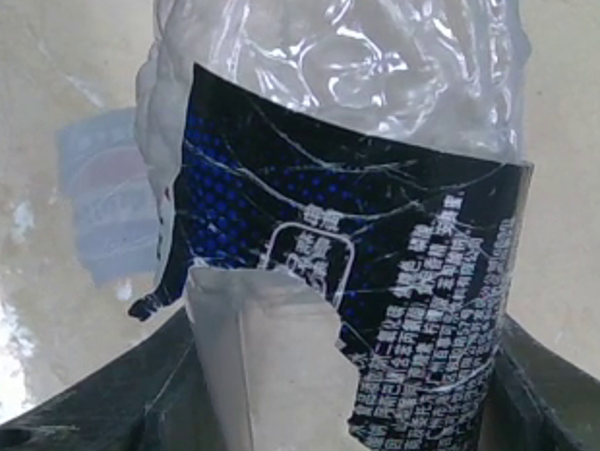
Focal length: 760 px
Prompt: How far off is the spot at pixel (473, 339) from whoever took this picture, in centimeters?
Response: ~8.6cm

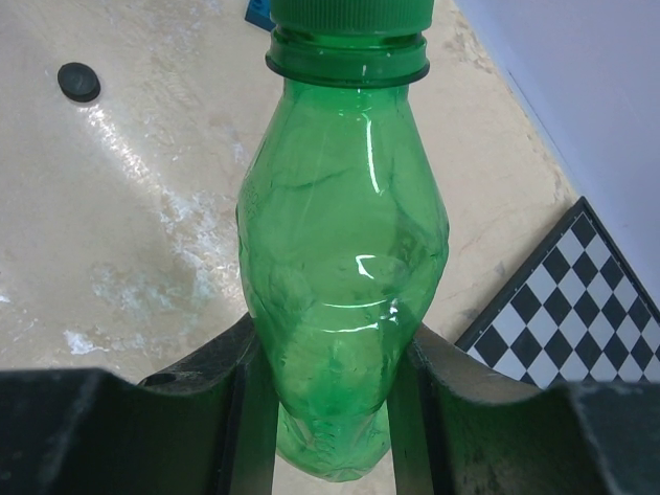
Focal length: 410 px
Prompt: How far off is the spot at pixel (553, 66) from whoever took this picture, in centimeters?
Response: ~51.2cm

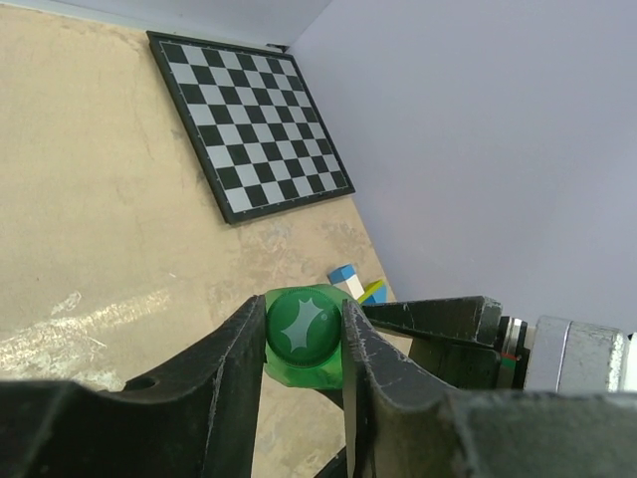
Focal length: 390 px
Prompt: How far off is the spot at pixel (353, 123) from whoever took this picture, in centimeters?
Response: ~78.8cm

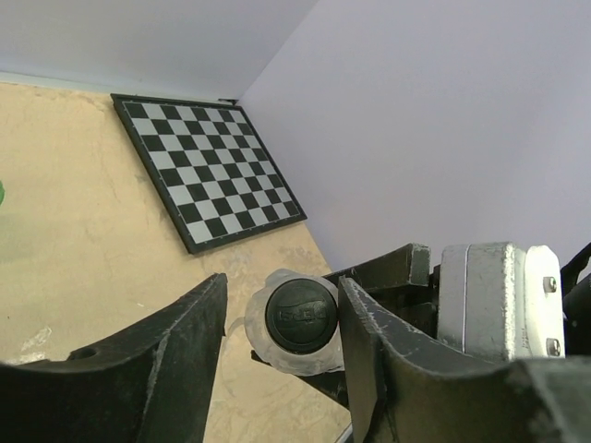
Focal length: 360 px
Prompt: How far off is the spot at pixel (562, 176) from whoever took this picture, in centimeters?
Response: ~56.1cm

